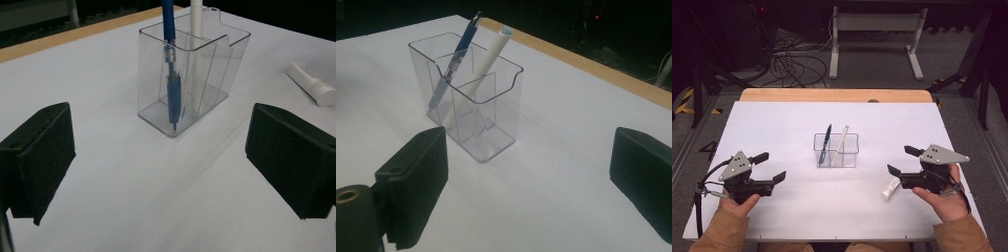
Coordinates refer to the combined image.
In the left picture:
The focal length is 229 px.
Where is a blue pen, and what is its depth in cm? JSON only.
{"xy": [171, 79], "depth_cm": 21.1}
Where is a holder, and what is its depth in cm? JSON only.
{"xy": [194, 79], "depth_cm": 21.4}
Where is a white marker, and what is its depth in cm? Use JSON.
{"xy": [314, 83], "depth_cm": 31.1}
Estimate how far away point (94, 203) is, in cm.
19.5
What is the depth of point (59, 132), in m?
0.088
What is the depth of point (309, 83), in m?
0.318
